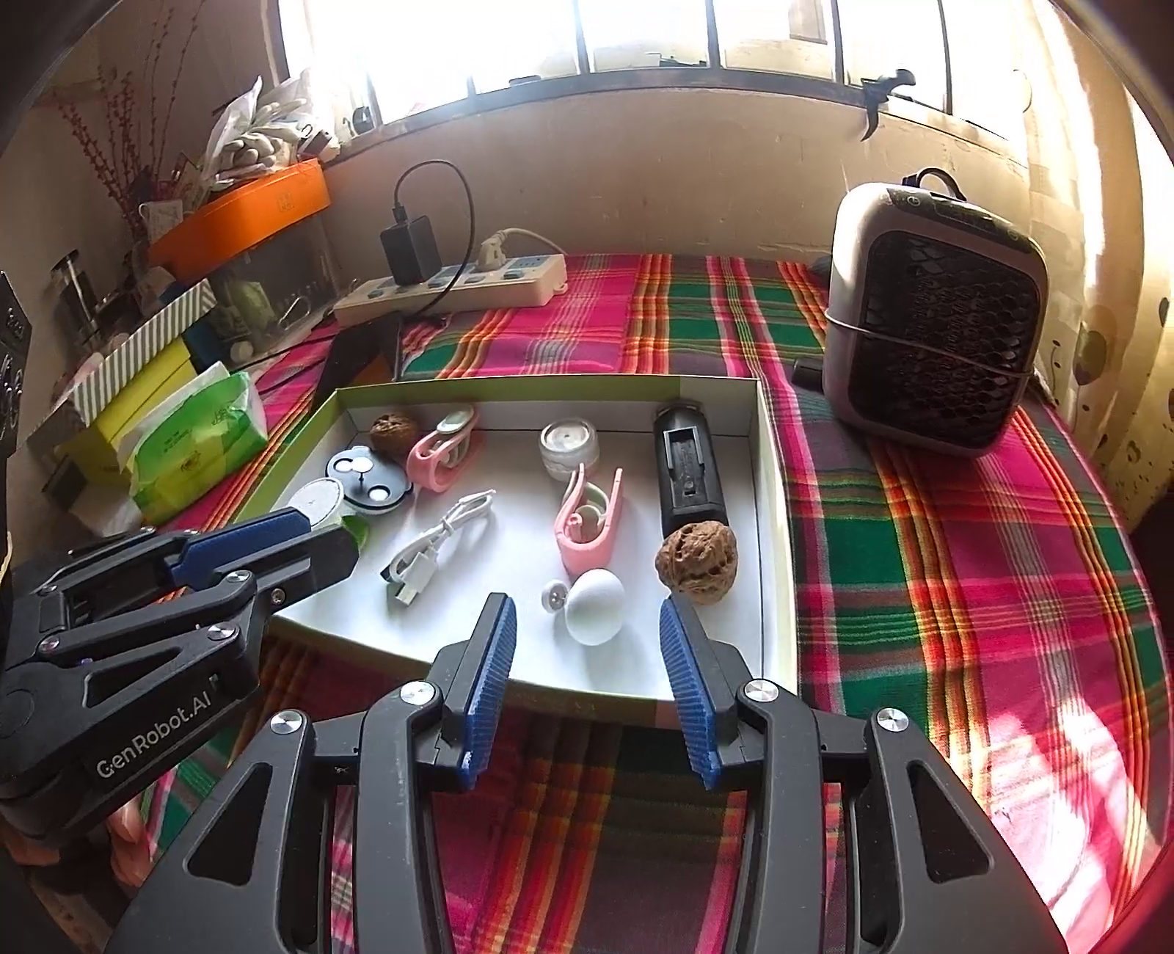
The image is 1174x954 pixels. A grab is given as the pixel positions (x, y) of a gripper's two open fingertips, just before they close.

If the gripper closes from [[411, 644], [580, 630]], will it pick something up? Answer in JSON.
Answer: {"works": false, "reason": "finger_hits_object"}

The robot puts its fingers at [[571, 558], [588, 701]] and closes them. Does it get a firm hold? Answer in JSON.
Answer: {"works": false, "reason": "blocked"}

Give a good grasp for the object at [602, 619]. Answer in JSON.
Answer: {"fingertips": [[539, 633], [655, 608]]}

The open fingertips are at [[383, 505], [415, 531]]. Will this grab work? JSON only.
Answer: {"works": false, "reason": "misses"}

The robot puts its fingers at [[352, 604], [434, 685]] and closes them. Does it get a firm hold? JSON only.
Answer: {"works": false, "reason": "misses"}

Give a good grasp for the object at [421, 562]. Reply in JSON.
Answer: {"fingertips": [[428, 524], [473, 560]]}

